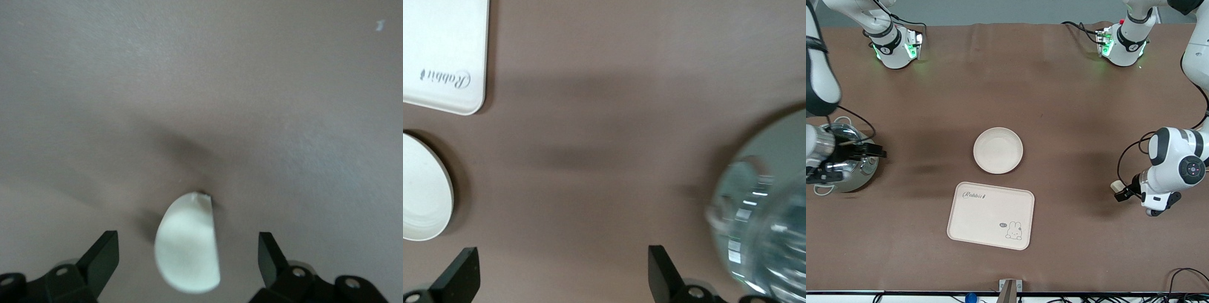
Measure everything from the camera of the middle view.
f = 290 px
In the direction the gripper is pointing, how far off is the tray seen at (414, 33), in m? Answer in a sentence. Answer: The forward offset of the tray seen at (414, 33) from the gripper's fingertips along the gripper's axis is 0.271 meters.
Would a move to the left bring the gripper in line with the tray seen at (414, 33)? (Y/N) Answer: Y
